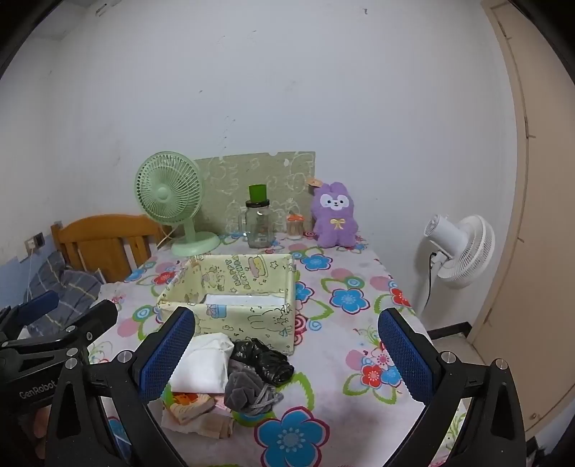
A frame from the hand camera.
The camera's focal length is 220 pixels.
To shift the view from the purple plush rabbit toward the white fan, should the camera pan left or right?
Right.
If this image were rotated 180 degrees, on which side of the white fan would the green lid be, left or right?
Right.
